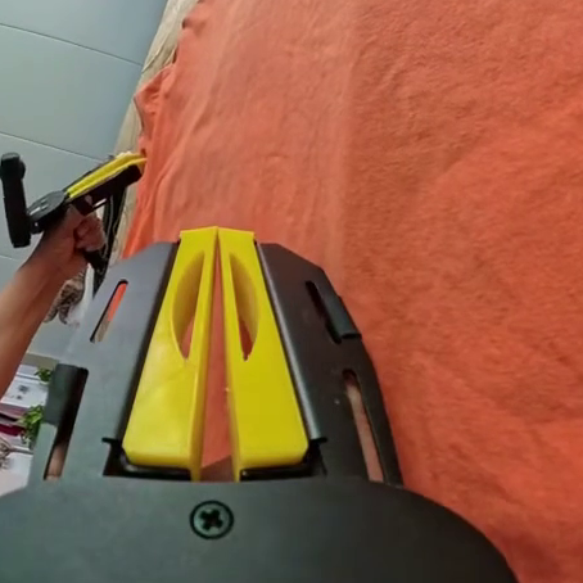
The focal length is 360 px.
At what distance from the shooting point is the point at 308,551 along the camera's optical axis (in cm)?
4.7

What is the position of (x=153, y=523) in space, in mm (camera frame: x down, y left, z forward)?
(36, 19, 46)

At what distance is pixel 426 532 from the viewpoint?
0.167 ft

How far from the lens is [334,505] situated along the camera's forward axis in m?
0.053

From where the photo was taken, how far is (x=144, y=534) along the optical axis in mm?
44

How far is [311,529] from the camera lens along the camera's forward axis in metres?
0.049

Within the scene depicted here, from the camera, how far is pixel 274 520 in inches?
1.95

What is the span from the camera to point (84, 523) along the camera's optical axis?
4.3 centimetres

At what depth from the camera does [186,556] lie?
4.3cm

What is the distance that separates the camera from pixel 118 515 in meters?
0.045

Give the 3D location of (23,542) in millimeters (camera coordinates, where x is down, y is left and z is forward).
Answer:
(41, 38, 37)
